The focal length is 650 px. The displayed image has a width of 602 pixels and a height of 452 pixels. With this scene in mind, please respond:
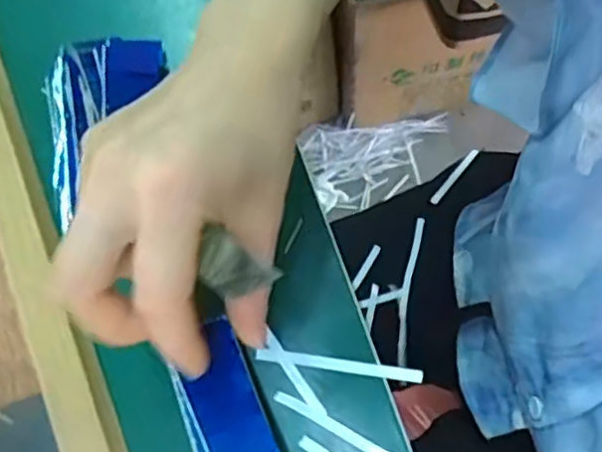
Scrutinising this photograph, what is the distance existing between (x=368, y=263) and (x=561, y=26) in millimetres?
277

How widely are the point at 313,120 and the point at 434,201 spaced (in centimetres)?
59.5

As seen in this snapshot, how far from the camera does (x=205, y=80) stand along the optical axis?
243 millimetres

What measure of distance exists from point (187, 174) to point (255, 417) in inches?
4.36

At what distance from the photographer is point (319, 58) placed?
1.00 m

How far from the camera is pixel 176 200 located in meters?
0.22

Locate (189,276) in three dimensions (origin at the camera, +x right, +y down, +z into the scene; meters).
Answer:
(-0.038, 0.017, 0.228)

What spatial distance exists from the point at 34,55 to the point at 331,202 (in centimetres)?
74.2

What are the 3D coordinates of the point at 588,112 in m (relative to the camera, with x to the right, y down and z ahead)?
(0.113, -0.045, 0.247)

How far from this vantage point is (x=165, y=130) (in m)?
0.22

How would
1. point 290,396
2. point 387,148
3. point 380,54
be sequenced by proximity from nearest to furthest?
1. point 290,396
2. point 380,54
3. point 387,148

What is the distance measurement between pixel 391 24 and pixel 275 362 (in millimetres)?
604

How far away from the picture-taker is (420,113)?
1105 mm

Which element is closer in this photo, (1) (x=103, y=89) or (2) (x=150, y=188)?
(2) (x=150, y=188)

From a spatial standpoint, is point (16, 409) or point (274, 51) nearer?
point (274, 51)

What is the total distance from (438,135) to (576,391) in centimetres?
82.8

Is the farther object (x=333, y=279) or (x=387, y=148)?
(x=387, y=148)

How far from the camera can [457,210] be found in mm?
502

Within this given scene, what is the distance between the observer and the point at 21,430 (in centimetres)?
30.0

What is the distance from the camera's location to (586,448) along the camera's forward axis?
325 mm

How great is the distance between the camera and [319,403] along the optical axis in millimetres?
297

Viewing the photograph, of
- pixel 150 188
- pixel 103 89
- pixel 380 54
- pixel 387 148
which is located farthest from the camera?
pixel 387 148

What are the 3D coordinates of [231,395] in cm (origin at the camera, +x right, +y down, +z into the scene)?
(-2.9, 7.1, 27.2)
